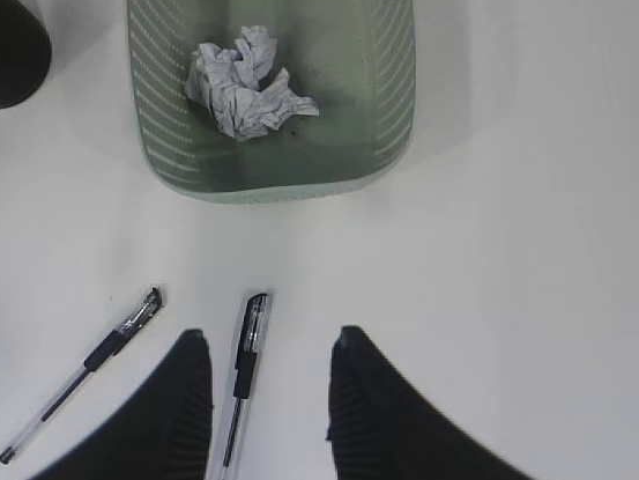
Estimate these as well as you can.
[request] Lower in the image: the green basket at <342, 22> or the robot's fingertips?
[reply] The robot's fingertips
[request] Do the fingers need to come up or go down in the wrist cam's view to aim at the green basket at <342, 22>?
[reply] Up
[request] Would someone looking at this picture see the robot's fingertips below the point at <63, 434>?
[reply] No
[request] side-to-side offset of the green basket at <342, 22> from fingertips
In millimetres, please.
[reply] Right 59 millimetres
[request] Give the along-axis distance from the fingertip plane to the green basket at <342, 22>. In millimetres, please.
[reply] Approximately 314 millimetres
